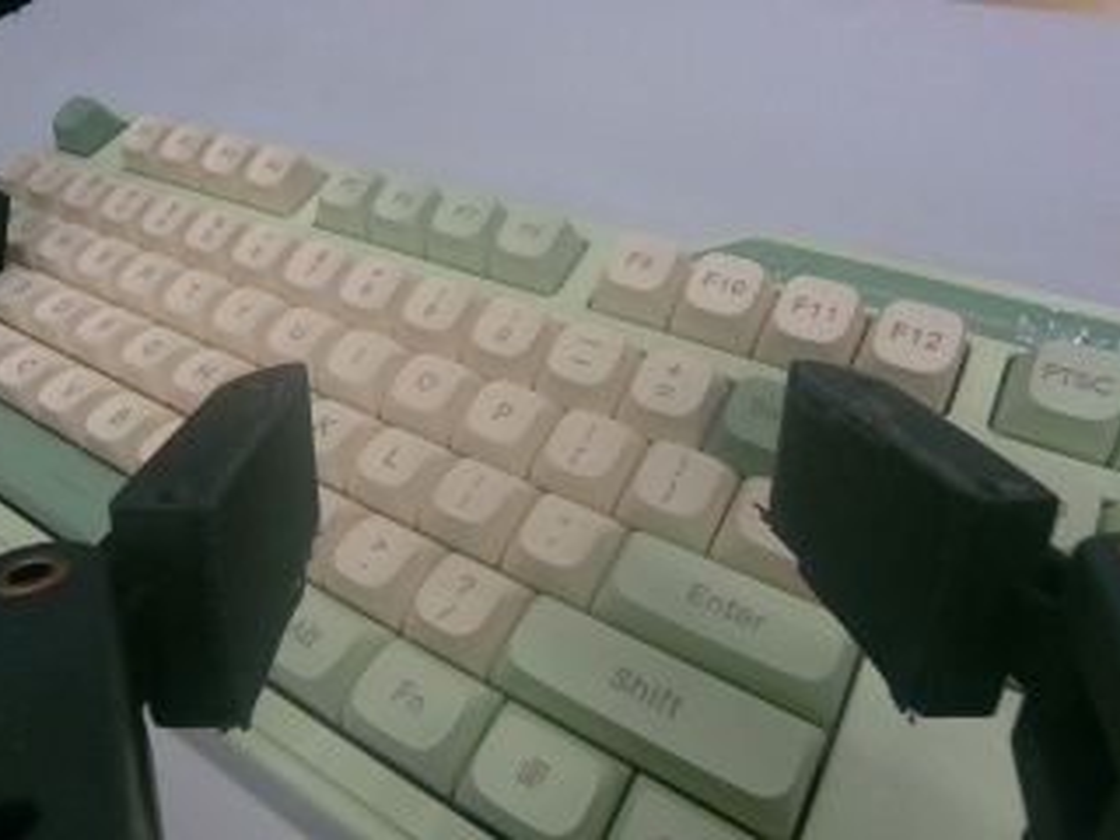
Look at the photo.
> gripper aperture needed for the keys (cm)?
around 1.7 centimeters
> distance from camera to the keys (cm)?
around 15.3 centimeters
